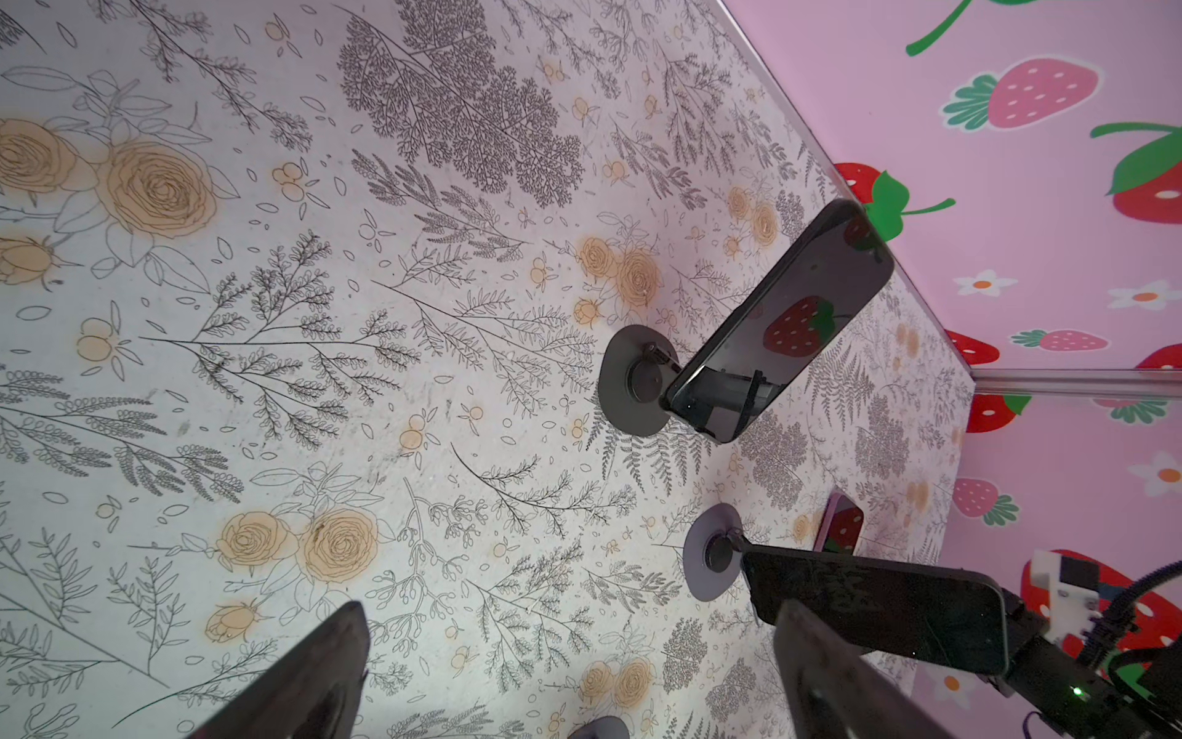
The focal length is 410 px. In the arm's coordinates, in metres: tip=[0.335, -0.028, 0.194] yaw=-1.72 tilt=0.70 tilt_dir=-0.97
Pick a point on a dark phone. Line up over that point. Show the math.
Dark phone: at (835, 268)
Where the gripper would land: (420, 470)
Offset right in the picture ≈ 0.200 m
Offset up in the picture ≈ 0.109 m
Picture right, in the arm's axes = (cos(yaw), sin(yaw)) = (cos(-1.72), sin(-1.72)) = (-0.149, -0.989)
Picture up, in the arm's axes = (-sin(yaw), cos(yaw)) = (0.989, -0.149)
Move = offset right × picture right + offset up × picture up = 0.200 × (-0.149, -0.989) + 0.109 × (0.989, -0.149) = (0.078, -0.214) m
Goal = tip + move = (0.335, -0.028) + (0.078, -0.214) = (0.413, -0.242) m
Distance to move = √(0.078² + (-0.214)²) = 0.228 m
Lined up before moving (within 0.02 m)? 0.228 ≥ 0.02, so no
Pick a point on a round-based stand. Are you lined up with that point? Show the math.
Round-based stand: at (708, 552)
Where the gripper would land: (420, 470)
Offset right in the picture ≈ 0.242 m
Offset up in the picture ≈ -0.096 m
Picture right, in the arm's axes = (cos(yaw), sin(yaw)) = (cos(-1.72), sin(-1.72)) = (-0.149, -0.989)
Picture up, in the arm's axes = (-sin(yaw), cos(yaw)) = (0.989, -0.149)
Move = offset right × picture right + offset up × picture up = 0.242 × (-0.149, -0.989) + (-0.096) × (0.989, -0.149) = (-0.131, -0.225) m
Goal = tip + move = (0.335, -0.028) + (-0.131, -0.225) = (0.204, -0.253) m
Distance to move = √((-0.131)² + (-0.225)²) = 0.260 m
Lined up (within 0.02 m)? 0.260 ≥ 0.02, so no
